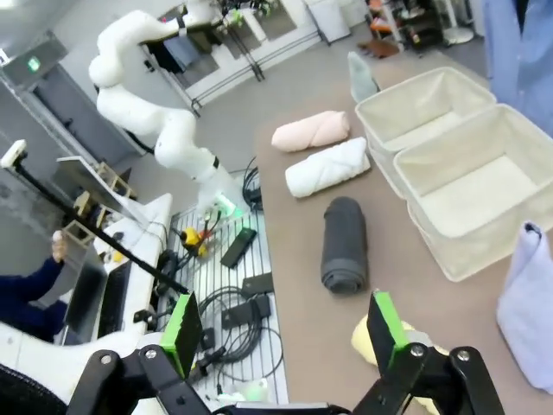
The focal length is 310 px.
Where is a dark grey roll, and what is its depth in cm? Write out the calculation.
Position in the image: (345, 245)
Endpoints: (323, 245), (367, 245)
Apparent size = 367 - 323 = 44 px
Physical size ≈ 8.6 cm
Distance = focal length × physical size / apparent size = 310 × 8.6 / 44 = 60.6 cm
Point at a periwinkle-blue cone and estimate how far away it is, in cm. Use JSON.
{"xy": [529, 303], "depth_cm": 30.1}
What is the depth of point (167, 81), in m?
3.927
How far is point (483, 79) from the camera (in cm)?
198.7
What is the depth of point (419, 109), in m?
0.719
